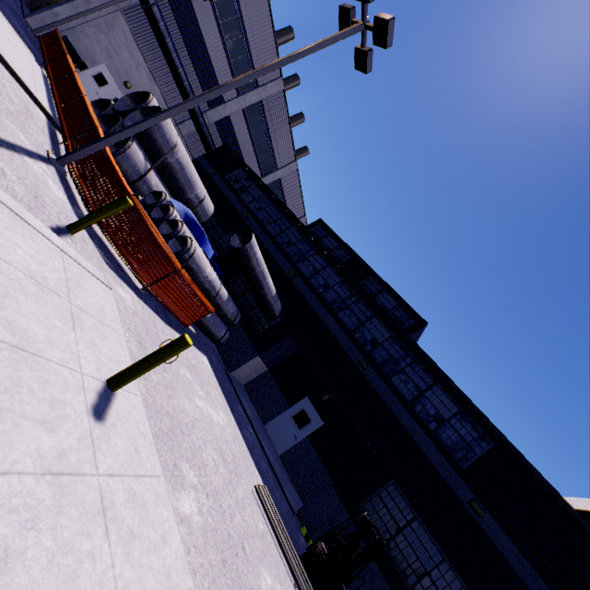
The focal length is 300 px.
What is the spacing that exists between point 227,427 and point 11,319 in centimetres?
676

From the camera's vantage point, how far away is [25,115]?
7.56 metres

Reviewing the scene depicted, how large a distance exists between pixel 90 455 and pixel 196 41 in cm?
2728

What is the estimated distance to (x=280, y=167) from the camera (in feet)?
105

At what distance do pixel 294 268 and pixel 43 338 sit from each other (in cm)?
1347

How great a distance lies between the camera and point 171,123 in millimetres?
13422

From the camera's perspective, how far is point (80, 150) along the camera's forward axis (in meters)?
7.66

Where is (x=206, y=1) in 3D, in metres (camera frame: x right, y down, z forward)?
(-5.95, -19.86, 19.95)

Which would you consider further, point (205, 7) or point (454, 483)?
point (205, 7)

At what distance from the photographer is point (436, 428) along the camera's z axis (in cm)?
1138

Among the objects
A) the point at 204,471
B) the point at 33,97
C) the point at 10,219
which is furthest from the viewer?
the point at 33,97

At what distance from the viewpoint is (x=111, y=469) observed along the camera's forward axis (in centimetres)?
318

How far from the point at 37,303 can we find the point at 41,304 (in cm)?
6

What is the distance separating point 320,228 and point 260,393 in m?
12.7

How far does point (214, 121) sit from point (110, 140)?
20.5m

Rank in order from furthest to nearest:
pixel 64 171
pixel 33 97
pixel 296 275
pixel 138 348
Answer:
pixel 296 275 → pixel 33 97 → pixel 64 171 → pixel 138 348

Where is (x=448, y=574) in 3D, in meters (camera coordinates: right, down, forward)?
(4.80, 8.75, 9.23)

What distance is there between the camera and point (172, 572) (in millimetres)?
3174

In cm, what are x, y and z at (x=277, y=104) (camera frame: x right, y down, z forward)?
(-157, -1756, 2722)

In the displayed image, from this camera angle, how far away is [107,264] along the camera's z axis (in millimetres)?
7043

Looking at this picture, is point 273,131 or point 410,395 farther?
point 273,131

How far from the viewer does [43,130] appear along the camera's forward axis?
8.31 m

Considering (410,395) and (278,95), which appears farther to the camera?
(278,95)
